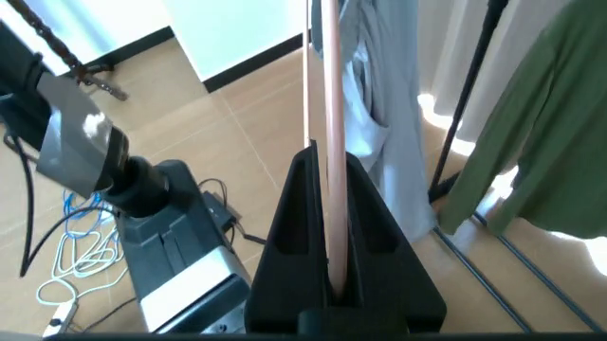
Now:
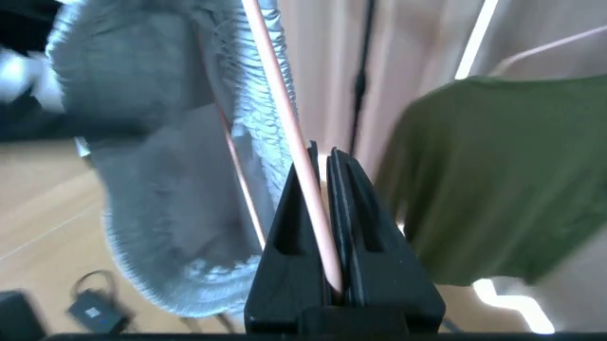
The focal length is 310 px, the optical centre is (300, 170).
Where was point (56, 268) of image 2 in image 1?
hidden
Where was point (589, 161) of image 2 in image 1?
out of view
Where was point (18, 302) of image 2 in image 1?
[181, 168]
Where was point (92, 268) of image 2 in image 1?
[208, 176]
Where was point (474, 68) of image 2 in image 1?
out of view
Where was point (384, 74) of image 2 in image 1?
out of view
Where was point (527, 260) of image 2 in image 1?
out of view
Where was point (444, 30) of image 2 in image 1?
out of view
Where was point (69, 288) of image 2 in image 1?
hidden
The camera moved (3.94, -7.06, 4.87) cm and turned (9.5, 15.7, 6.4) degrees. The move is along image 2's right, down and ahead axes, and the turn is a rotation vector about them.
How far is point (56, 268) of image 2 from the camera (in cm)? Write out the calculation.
Match in image 1: hidden, so can't triangulate
Depth ≈ 126.9 cm
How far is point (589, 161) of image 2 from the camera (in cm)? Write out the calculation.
Match in image 1: out of view, so can't triangulate
Depth ≈ 43.2 cm
